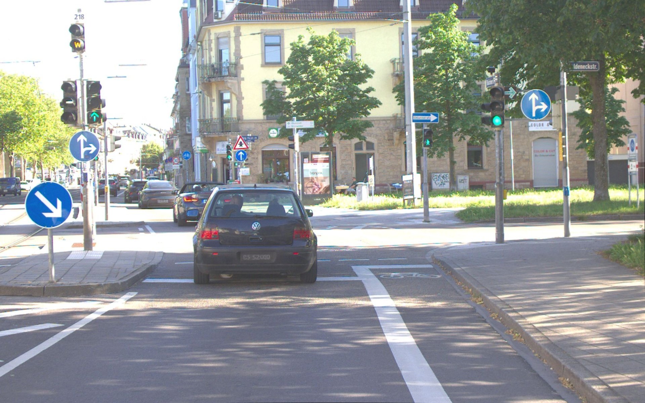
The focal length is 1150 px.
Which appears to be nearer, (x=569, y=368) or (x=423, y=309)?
(x=569, y=368)

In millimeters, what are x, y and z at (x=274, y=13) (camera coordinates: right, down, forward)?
(-2903, -11645, 73465)

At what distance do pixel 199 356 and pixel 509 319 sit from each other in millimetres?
3832

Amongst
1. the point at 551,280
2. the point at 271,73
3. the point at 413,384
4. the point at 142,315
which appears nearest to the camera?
the point at 413,384

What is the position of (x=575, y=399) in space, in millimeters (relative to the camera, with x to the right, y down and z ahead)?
(1784, 1402, 8034)

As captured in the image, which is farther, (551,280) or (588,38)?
(588,38)

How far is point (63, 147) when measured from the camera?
21877 mm

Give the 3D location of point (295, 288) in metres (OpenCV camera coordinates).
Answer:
(-0.33, 1.20, 15.30)

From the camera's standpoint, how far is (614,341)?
9.73 meters

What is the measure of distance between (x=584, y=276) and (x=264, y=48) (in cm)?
6012

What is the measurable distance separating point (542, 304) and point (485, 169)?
6333 centimetres

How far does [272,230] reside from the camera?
14972 mm

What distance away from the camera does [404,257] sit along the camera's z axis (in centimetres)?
2029

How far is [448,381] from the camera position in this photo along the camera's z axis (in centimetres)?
865

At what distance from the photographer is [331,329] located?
11.3 metres

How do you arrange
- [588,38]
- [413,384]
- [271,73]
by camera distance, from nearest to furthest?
[413,384], [588,38], [271,73]

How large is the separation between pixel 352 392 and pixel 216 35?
7205 cm

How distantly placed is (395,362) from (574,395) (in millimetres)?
1872

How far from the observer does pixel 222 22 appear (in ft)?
244

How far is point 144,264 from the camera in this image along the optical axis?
17.7m

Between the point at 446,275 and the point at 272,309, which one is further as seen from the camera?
the point at 446,275

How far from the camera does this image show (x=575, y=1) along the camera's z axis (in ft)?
61.5

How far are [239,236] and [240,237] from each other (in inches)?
1.1
